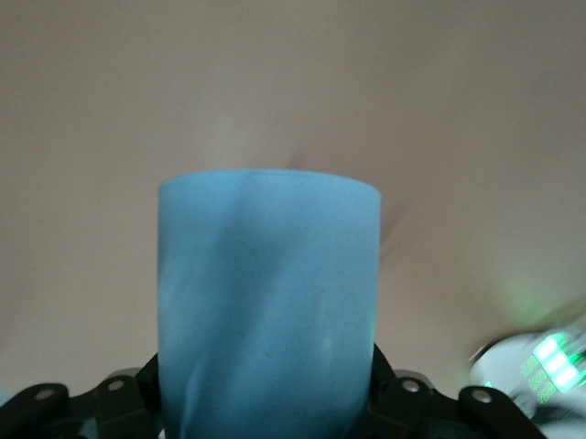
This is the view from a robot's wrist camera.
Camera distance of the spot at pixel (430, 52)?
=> Approximately 39.5 cm.
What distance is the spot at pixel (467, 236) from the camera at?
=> Approximately 51.8 cm.
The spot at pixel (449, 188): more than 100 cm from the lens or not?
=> No.
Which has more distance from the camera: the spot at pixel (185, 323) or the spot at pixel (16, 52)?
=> The spot at pixel (16, 52).
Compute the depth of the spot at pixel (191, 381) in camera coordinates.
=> Approximately 9.6 cm.
